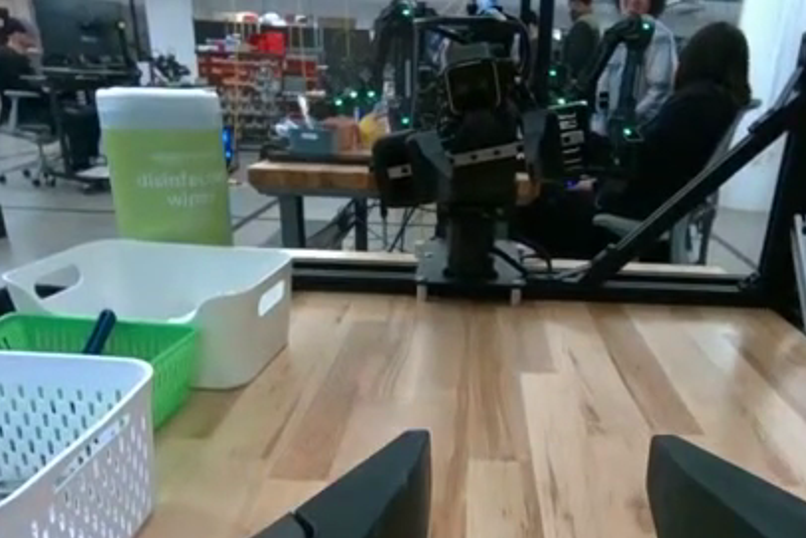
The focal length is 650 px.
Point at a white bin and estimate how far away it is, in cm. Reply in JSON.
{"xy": [239, 298], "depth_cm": 43.8}
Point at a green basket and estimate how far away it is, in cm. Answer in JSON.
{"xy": [58, 338], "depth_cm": 46.8}
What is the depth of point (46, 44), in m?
3.299
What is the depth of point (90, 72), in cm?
324.7
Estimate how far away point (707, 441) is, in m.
0.412
